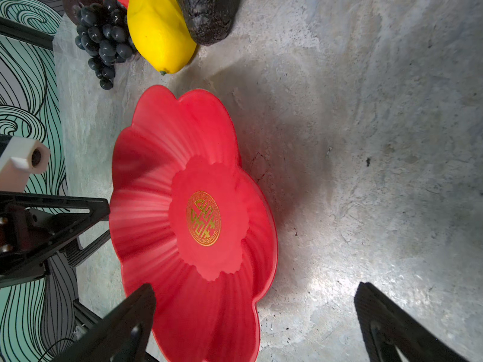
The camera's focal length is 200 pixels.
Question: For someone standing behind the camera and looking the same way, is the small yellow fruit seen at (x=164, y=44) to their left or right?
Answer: left

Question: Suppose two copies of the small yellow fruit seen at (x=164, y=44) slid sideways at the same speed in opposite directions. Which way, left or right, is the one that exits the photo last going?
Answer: right

